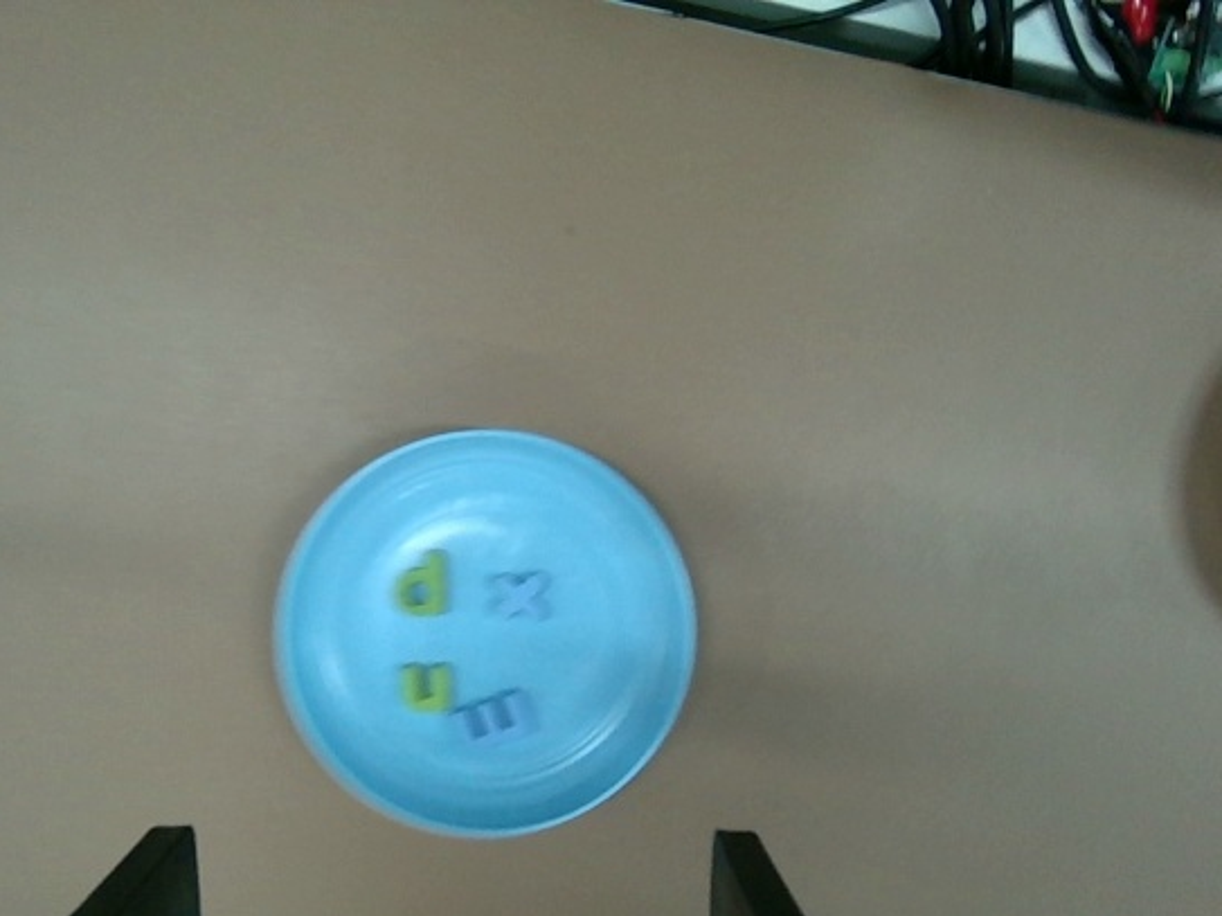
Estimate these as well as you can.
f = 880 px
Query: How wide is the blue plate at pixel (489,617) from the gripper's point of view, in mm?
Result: 202 mm
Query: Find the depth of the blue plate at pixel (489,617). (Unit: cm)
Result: 44.3 cm
